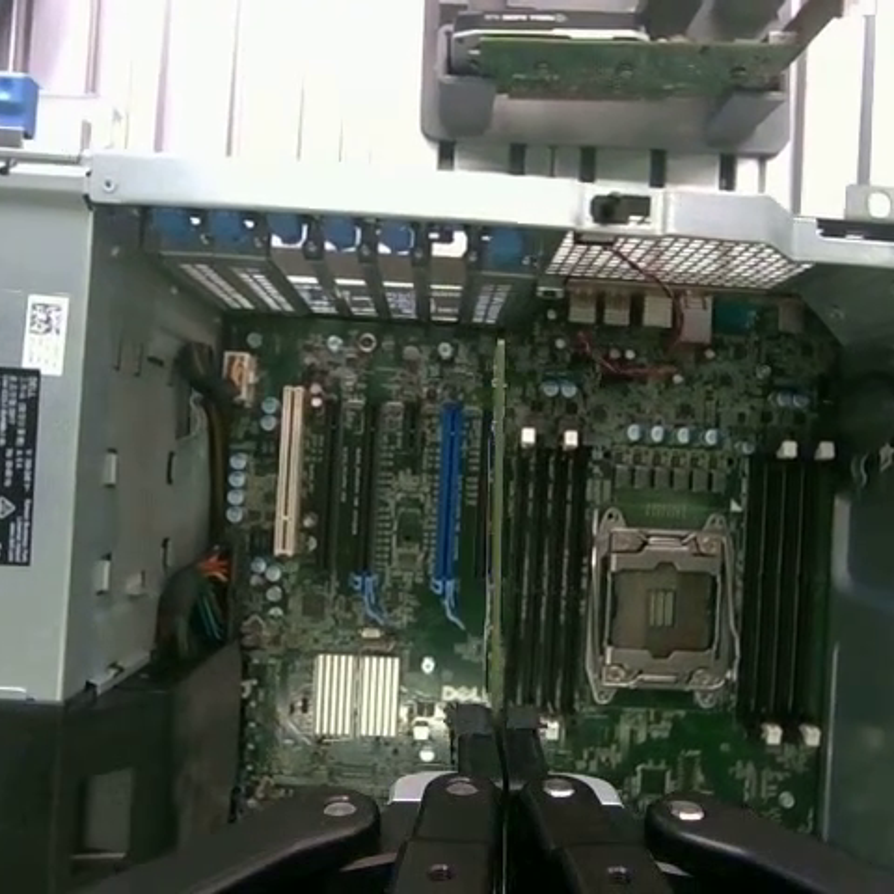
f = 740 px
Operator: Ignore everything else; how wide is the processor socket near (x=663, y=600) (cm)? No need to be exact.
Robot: 8
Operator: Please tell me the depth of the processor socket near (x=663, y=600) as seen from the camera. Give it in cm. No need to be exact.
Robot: 39
